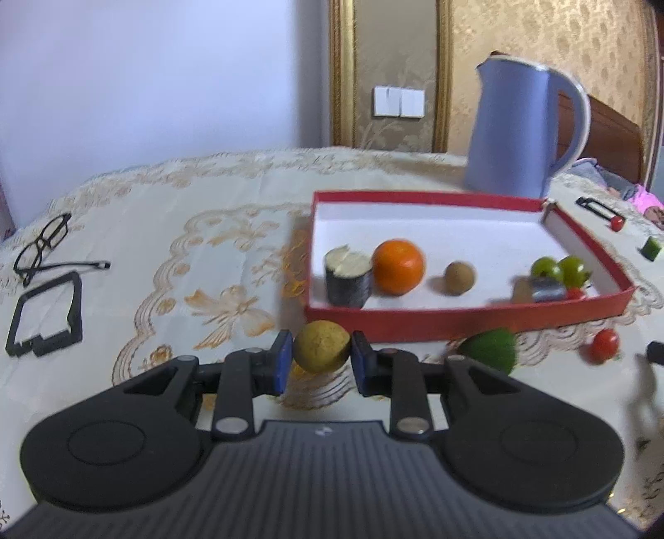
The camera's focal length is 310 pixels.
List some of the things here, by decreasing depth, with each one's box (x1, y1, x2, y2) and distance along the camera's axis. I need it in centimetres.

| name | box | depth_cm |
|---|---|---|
| blue pitcher | [465, 55, 591, 198] | 37.1 |
| red and white box | [305, 191, 635, 342] | 31.2 |
| orange fruit | [372, 239, 425, 296] | 22.5 |
| red cherry tomato | [566, 287, 587, 300] | 19.5 |
| green avocado | [458, 328, 516, 374] | 15.7 |

